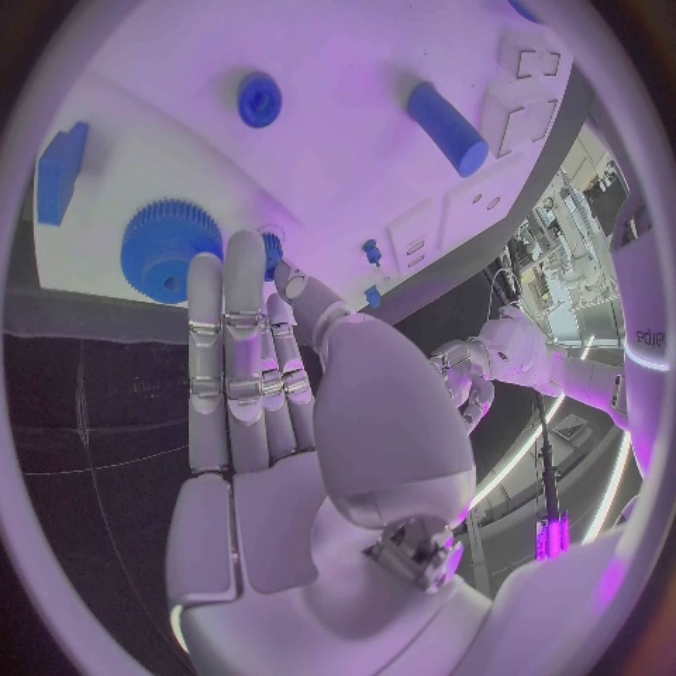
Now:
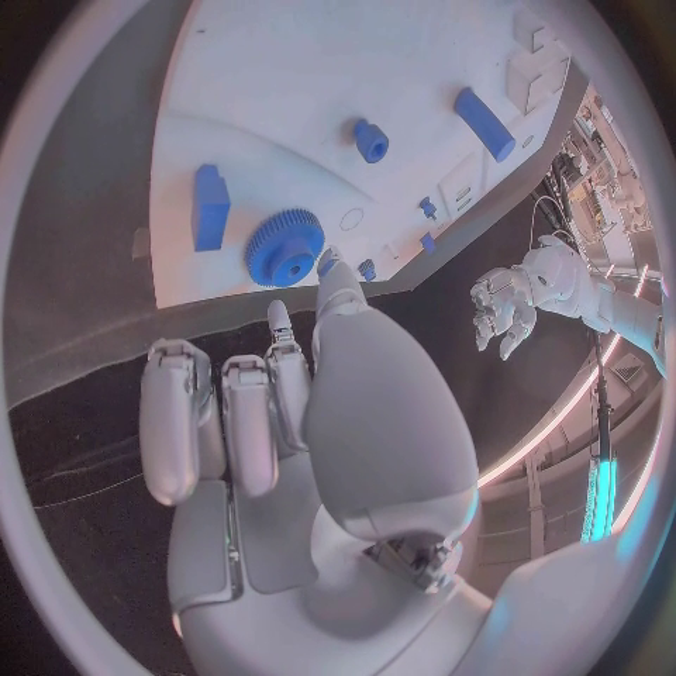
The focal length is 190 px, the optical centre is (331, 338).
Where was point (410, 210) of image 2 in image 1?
[351, 251]
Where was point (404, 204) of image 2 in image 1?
[344, 242]
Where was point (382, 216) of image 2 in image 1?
[312, 247]
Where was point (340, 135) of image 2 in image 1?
[230, 99]
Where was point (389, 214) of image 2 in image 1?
[322, 248]
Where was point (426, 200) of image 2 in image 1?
[371, 243]
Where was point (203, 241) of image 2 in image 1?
moved
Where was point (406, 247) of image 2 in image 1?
[347, 296]
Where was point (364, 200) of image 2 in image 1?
[284, 217]
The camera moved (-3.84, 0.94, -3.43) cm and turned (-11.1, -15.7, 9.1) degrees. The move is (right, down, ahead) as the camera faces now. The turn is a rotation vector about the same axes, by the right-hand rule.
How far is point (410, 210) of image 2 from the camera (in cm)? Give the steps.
Match in image 1: (351, 251)
Lens distortion: too large to triangulate
Estimated depth: about 18.5 cm
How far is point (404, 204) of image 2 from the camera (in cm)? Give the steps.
Match in image 1: (344, 242)
Lens distortion: too large to triangulate
Estimated depth: about 16.9 cm
